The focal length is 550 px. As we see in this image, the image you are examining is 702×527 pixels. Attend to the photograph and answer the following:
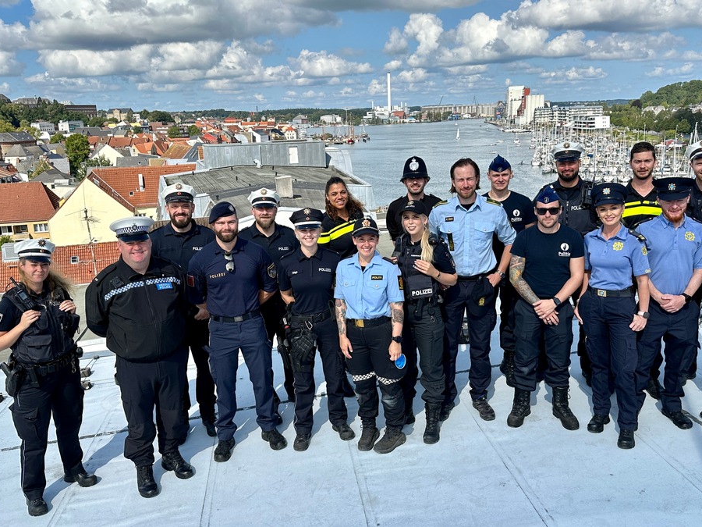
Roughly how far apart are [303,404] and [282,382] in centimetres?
123

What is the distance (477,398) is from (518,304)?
0.85 metres

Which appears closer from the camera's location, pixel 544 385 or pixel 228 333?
pixel 228 333

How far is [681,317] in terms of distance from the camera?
3.85 metres

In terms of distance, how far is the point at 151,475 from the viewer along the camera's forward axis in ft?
11.7

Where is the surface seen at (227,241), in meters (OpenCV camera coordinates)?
(-0.83, -0.15, 3.73)

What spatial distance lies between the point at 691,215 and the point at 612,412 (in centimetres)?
168

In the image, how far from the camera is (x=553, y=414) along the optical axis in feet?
13.9

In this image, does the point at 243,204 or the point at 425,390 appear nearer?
the point at 425,390

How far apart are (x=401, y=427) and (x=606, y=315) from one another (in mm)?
1631

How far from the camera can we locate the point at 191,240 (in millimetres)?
4303

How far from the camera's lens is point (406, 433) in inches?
161

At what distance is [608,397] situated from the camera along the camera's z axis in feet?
12.9

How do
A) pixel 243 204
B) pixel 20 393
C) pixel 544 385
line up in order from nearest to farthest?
pixel 20 393 → pixel 544 385 → pixel 243 204

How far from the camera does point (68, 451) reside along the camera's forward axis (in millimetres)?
3642

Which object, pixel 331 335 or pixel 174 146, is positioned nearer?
pixel 331 335

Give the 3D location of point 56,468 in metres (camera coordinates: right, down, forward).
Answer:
(-2.07, 1.44, 3.91)

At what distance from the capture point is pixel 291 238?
4255mm

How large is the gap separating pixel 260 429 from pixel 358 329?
4.27 feet

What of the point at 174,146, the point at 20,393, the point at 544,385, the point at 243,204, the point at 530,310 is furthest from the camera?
the point at 174,146

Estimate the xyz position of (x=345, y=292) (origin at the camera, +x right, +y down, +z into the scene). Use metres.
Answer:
(-0.03, 0.19, 3.67)

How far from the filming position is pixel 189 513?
3328mm

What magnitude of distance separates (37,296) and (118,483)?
1.35m
